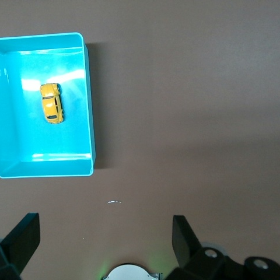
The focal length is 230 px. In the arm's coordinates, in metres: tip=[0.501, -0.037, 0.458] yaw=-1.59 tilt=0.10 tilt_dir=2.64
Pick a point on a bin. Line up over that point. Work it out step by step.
Bin: at (90, 116)
Going straight down, the gripper lands at: (125, 134)
Gap right in the image ≈ -0.080 m
Gap up in the image ≈ 0.056 m
Image right, in the arm's axes = (cos(yaw), sin(yaw)) = (cos(-1.59), sin(-1.59)) = (-0.019, -1.000)
Image up, in the arm's axes = (-sin(yaw), cos(yaw)) = (1.000, -0.019)
Move = gap right · image right + gap up · image up = -0.080 · (-0.019, -1.000) + 0.056 · (1.000, -0.019) = (0.058, 0.079) m
Goal = tip + move = (0.501, -0.037) + (0.058, 0.079) = (0.559, 0.042) m
Length of the move = √(0.058² + 0.079²) = 0.098 m
Already lined up (within 0.02 m)? 0.098 ≥ 0.02, so no
